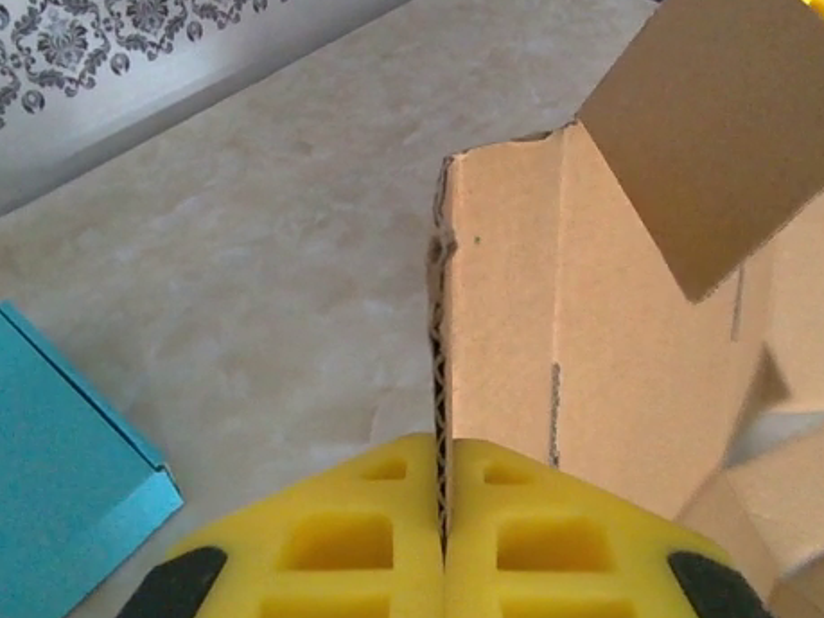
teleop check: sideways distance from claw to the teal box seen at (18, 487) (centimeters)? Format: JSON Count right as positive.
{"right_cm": -16.4}

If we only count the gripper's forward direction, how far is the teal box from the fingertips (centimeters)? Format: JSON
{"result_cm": 12.6}

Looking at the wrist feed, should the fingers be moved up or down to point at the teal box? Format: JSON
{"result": "down"}

